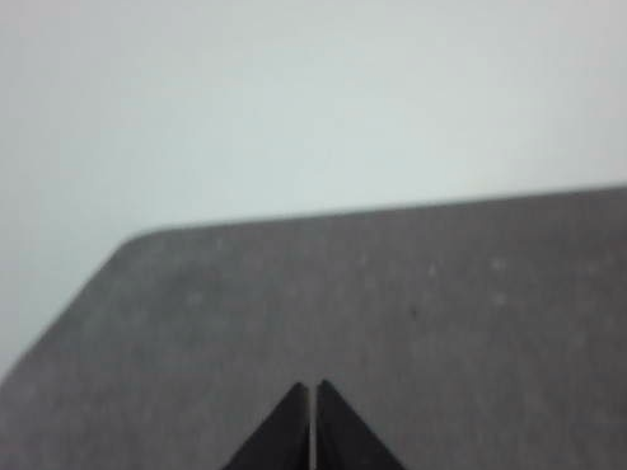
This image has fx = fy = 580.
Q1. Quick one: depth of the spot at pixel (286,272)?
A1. 0.607 m

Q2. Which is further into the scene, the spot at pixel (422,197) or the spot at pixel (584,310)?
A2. The spot at pixel (422,197)

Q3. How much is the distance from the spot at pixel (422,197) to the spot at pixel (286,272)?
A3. 0.229 m

